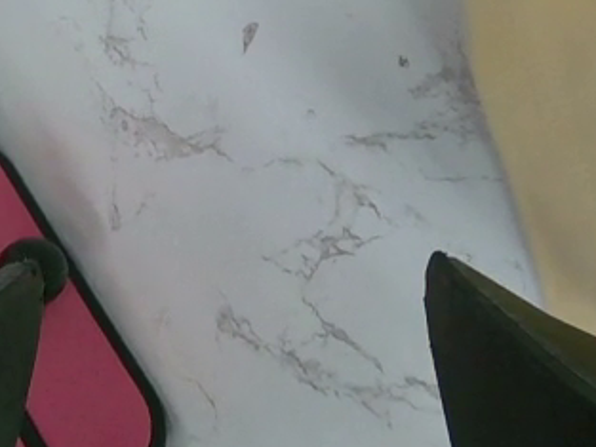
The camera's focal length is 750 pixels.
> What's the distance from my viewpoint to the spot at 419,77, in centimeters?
22.9 centimeters
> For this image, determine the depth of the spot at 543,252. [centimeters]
21.8 centimeters
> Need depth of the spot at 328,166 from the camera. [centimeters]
25.5 centimeters
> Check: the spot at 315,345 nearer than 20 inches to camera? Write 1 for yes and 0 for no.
1
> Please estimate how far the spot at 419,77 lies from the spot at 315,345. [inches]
4.1 inches
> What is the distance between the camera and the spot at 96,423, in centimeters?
30.3 centimeters
